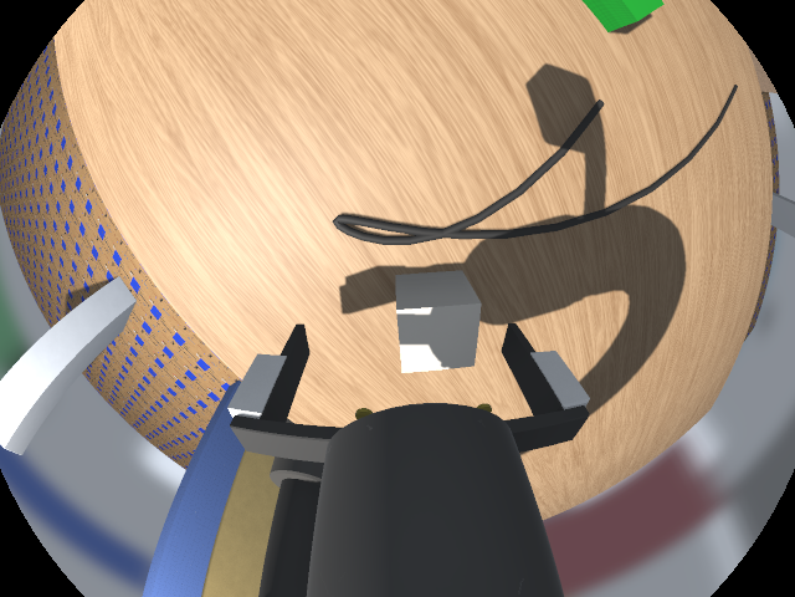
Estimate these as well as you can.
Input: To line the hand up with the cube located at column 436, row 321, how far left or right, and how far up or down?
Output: Right: 1.2 centimeters, up: 1.6 centimeters
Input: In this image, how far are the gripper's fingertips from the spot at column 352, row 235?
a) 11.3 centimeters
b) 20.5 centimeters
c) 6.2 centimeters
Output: c
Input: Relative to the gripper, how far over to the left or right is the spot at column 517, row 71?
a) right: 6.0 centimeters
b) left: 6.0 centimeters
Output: a
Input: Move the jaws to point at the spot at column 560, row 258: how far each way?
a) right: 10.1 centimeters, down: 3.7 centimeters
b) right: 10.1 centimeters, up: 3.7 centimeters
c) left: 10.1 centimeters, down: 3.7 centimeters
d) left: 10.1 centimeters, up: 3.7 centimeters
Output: b
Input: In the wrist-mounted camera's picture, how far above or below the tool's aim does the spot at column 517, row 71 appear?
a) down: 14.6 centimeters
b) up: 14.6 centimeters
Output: b
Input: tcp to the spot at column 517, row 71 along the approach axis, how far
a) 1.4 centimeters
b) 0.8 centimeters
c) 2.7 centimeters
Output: c
